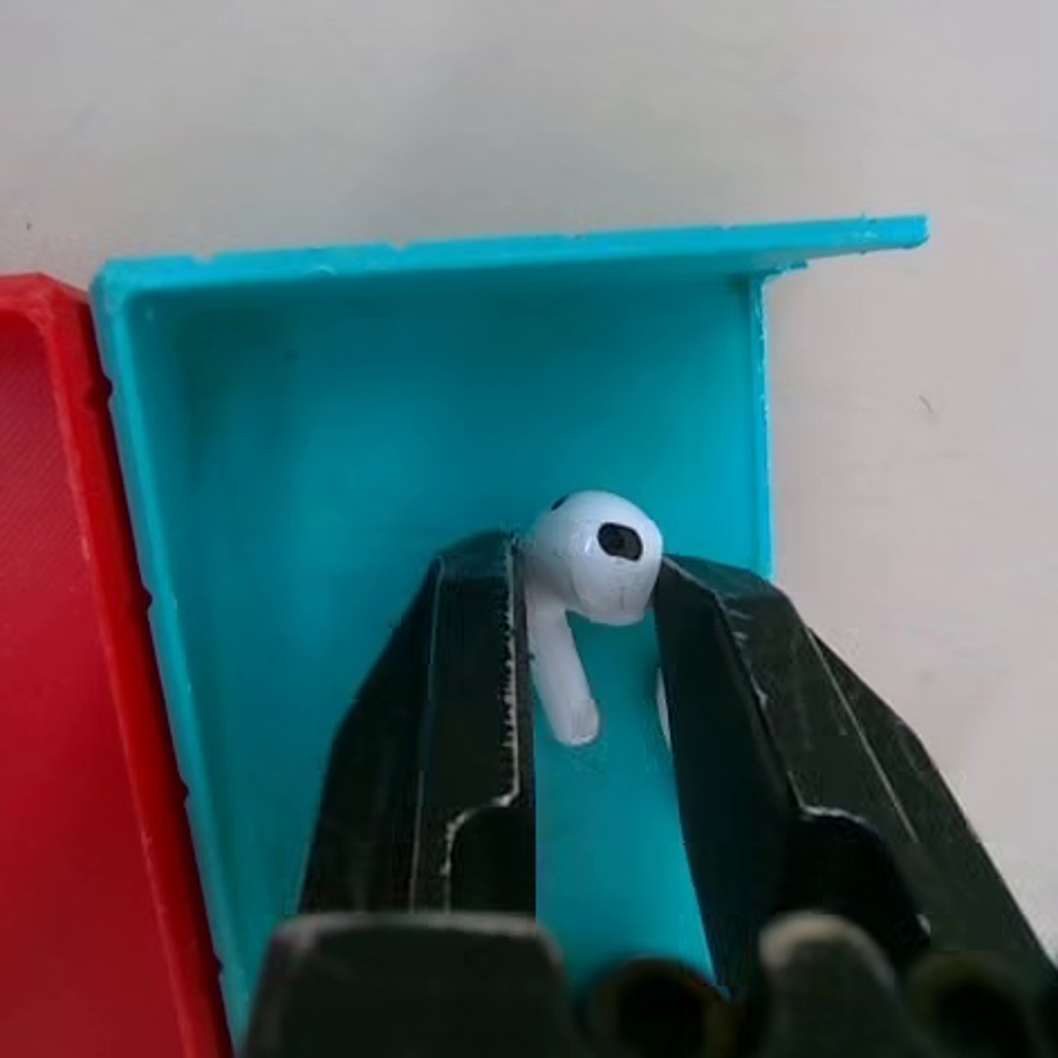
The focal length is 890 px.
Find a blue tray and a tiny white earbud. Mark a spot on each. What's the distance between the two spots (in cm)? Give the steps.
Blue tray: pixel (335, 409), depth ≈ 10.6 cm
Tiny white earbud: pixel (592, 548), depth ≈ 9.6 cm
Difference across the image ≈ 3.4 cm
Depth difference = 10.6 - 9.6 = 1.0 cm
Distance = √(difference across the image² + depth difference²) = √(3.4² + 1.0²) = 3.5 cm
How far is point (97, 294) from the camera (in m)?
0.07
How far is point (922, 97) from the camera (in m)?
0.12
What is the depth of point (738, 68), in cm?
11.7
